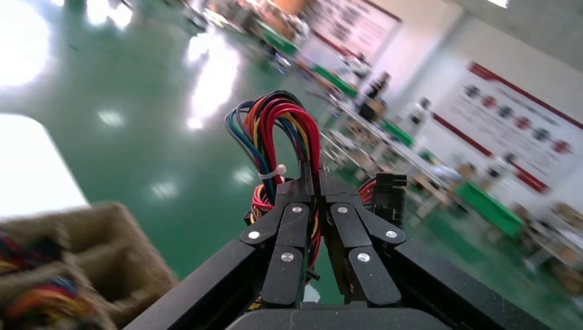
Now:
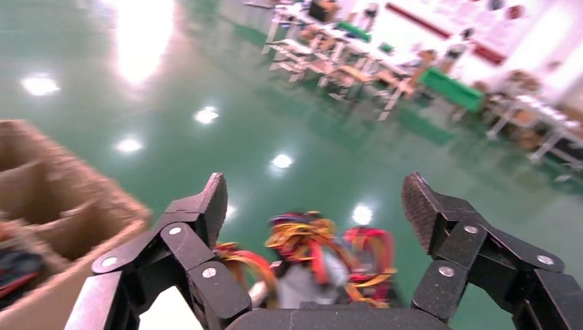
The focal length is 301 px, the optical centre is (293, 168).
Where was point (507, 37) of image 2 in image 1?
[551, 168]
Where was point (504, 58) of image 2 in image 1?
[547, 187]
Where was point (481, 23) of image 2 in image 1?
[525, 149]
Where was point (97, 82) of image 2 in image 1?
[163, 139]
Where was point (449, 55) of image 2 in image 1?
[489, 174]
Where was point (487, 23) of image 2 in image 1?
[531, 151]
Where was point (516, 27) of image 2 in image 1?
[561, 161]
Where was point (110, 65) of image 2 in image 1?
[180, 124]
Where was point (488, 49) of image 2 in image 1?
[531, 175]
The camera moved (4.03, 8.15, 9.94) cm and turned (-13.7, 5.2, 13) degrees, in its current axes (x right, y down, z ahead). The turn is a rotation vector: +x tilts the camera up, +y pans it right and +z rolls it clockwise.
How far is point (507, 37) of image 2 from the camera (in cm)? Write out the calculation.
Same point in image 1: (551, 168)
Lens distortion: small
Without the rotation = (551, 168) rotated by (13.7, -5.2, -13) degrees = (504, 43)
Shift in y = 43 - 37 = 6 px, too small to triangulate
Estimated depth: about 489.2 cm
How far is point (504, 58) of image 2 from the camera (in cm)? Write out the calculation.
Same point in image 1: (547, 187)
Lens distortion: small
Without the rotation = (547, 187) rotated by (13.7, -5.2, -13) degrees = (501, 63)
Shift in y = 63 - 58 = 5 px, too small to triangulate
Estimated depth: about 500.0 cm
